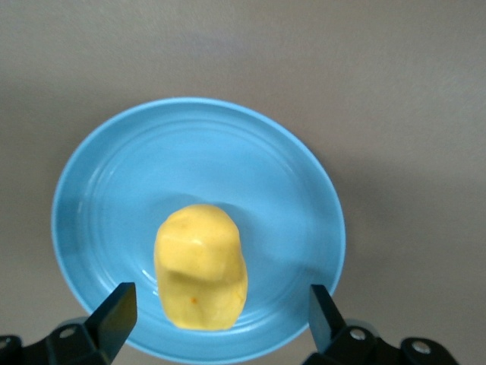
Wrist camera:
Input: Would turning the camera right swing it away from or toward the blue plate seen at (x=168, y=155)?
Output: away from
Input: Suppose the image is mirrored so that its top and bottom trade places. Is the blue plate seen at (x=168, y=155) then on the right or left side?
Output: left
